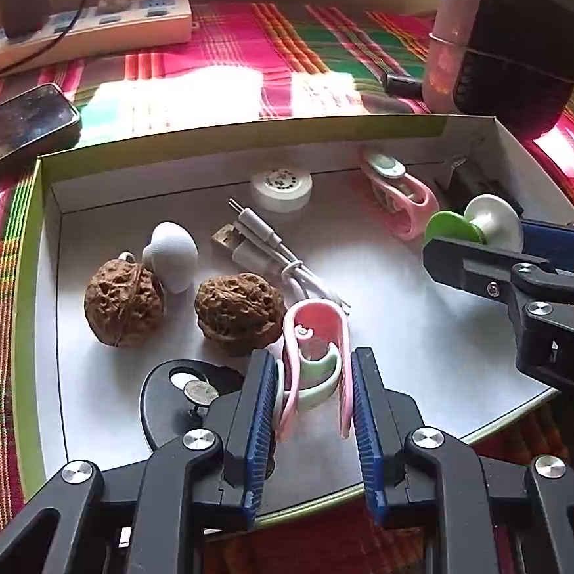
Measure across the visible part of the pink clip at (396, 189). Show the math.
Real span ≈ 2.2 cm
Opposite edges: (377, 199), (418, 180)
Span in pixels = √((418 - 377)² + (199 - 180)²) = 45 px
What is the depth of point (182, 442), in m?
0.076
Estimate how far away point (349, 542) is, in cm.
10.5
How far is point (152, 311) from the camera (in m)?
0.126
